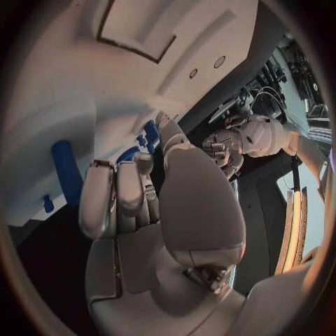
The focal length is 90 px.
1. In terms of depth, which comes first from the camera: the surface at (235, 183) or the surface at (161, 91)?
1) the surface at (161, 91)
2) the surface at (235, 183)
1
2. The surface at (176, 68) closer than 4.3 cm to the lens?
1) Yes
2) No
2
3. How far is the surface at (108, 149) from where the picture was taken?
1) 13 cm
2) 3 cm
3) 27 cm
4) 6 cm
1
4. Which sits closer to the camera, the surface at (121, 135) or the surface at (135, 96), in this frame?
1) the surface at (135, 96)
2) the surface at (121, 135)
1
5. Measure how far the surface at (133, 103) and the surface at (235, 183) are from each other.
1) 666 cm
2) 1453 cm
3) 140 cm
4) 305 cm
4
